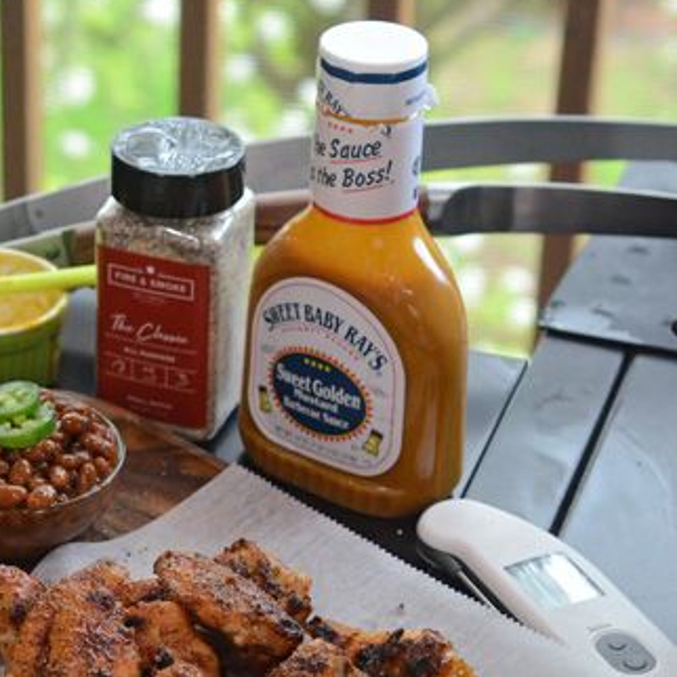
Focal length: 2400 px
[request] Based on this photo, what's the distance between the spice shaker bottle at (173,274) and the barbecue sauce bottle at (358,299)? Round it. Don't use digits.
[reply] Nine centimetres
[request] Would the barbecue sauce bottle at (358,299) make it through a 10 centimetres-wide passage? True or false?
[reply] True
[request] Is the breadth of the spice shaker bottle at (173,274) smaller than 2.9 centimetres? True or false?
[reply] False
